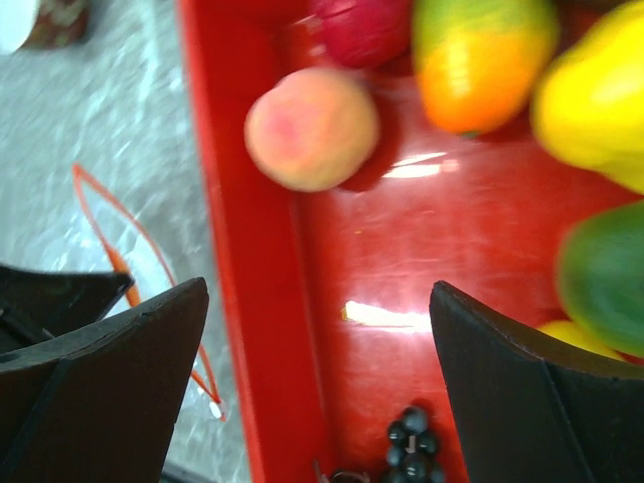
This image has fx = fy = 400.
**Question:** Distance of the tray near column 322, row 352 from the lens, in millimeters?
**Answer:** 320

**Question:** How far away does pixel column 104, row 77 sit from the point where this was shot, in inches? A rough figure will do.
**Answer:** 17

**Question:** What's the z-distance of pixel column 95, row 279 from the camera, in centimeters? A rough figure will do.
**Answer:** 31

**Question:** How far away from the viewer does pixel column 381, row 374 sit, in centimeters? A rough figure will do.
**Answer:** 30

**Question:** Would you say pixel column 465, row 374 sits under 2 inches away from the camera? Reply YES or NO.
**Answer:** NO

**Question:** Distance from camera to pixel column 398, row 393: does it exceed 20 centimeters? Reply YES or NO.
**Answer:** YES

